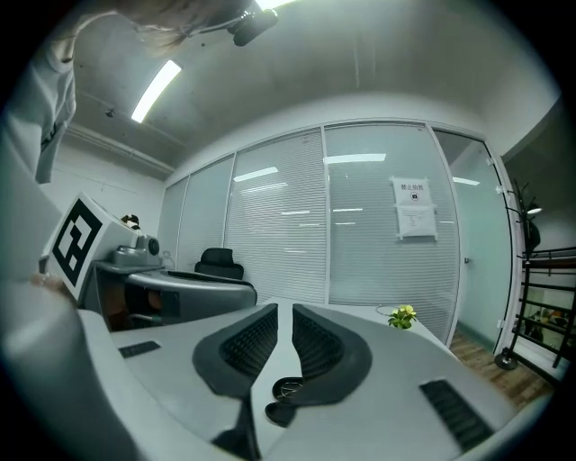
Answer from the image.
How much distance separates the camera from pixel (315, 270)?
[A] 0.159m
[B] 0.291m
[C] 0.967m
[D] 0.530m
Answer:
C
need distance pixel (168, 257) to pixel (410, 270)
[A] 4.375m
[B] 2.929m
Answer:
B
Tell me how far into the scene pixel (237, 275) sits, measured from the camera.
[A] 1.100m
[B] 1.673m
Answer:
A
